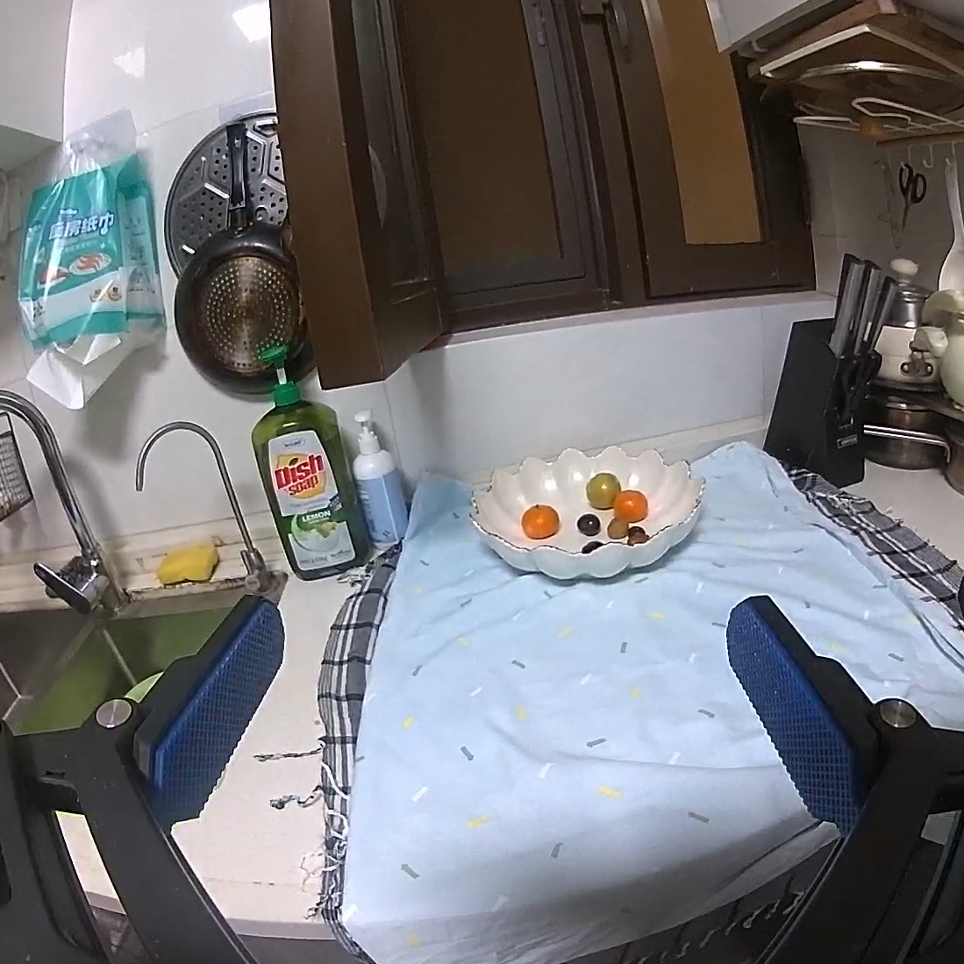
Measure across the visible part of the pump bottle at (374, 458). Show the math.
Real size ~ 18.3 cm
Edge pixels: (363, 412), (394, 544)
Size in pixels = sqrt((394 - 363)**2 + (544 - 412)**2) = 136 px
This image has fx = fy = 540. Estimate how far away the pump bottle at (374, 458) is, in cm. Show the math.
Depth = focal length * real size / size in pixels = 540 * 18.3 / 136 = 72.7 cm
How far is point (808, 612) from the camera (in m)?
0.452
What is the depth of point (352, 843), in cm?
29.2
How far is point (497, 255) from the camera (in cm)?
85.1
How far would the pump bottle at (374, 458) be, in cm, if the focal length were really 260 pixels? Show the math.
Depth = focal length * real size / size in pixels = 260 * 18.3 / 136 = 35.0 cm
